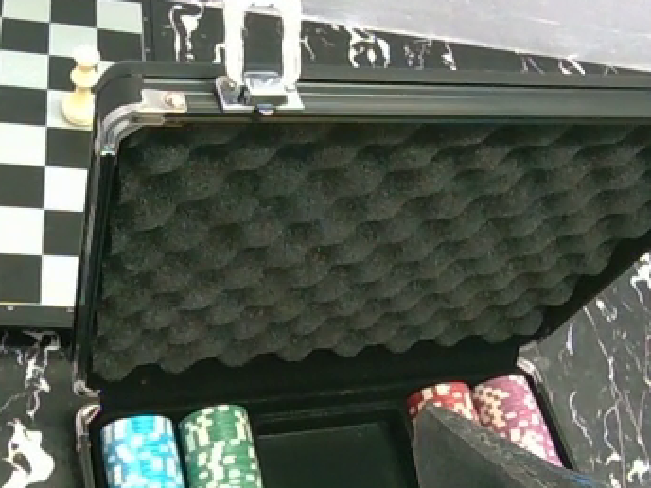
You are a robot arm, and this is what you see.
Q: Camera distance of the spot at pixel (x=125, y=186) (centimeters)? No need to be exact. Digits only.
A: 27
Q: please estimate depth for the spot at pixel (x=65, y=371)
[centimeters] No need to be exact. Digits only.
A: 42
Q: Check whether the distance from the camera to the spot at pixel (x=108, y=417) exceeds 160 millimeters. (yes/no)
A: Yes.
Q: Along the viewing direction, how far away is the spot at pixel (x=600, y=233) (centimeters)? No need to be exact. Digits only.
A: 42
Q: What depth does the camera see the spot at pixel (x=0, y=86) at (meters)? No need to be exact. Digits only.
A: 0.51
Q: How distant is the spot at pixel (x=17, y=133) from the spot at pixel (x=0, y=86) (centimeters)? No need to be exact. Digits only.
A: 4
